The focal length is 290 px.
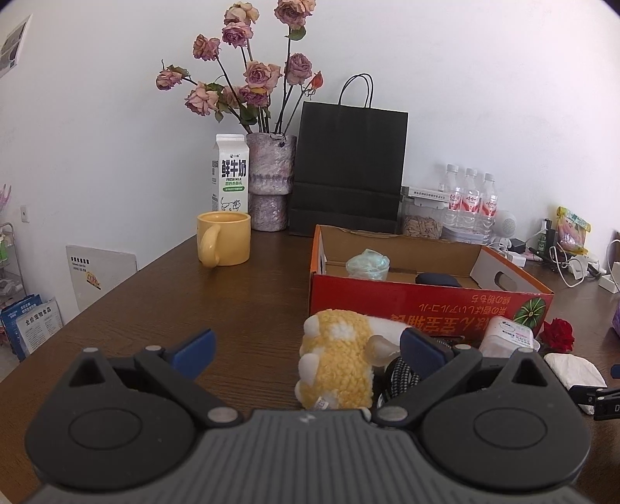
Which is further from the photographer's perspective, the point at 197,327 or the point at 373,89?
the point at 373,89

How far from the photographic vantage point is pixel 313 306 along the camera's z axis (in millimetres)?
298

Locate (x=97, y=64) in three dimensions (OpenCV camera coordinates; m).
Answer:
(-0.787, -0.725, 0.670)

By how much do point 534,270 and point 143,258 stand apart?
4.003ft

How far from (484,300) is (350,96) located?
0.627 metres

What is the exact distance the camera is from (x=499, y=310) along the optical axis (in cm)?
28.9

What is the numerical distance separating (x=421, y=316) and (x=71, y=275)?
1.337 meters

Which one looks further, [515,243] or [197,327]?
[515,243]

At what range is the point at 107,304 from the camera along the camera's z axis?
311 mm

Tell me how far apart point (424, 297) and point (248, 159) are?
1.649ft

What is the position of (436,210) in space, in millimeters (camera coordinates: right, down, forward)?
(311, -117, 650)

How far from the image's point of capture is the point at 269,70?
0.502m

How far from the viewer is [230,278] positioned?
431 millimetres

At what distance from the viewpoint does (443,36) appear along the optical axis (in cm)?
58.9

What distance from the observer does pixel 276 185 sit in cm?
66.8

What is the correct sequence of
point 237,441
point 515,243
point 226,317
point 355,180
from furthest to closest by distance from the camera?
point 515,243
point 355,180
point 226,317
point 237,441

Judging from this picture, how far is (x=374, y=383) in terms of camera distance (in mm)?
201

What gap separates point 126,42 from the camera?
64.4cm

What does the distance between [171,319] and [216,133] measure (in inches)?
24.43

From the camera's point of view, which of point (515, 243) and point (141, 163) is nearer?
point (515, 243)

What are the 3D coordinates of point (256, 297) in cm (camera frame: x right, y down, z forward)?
(-7.1, 5.2, 38.4)

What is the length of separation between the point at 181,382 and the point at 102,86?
115.6 cm

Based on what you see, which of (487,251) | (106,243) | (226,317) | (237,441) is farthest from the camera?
(106,243)
